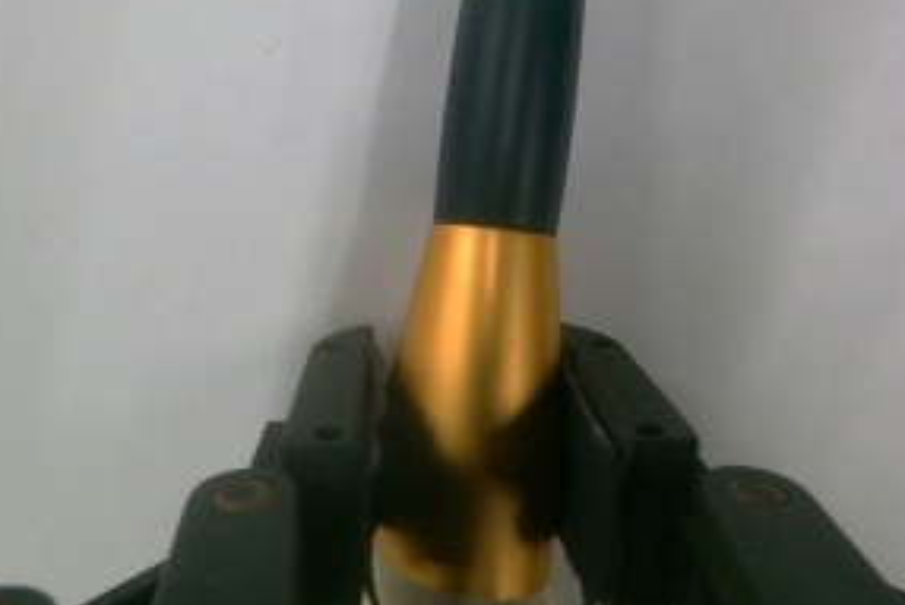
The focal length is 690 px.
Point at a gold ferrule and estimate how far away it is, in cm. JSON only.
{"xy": [473, 441], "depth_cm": 7.7}
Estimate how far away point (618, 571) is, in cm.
7.1
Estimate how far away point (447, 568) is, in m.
0.078
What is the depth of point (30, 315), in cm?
10.7
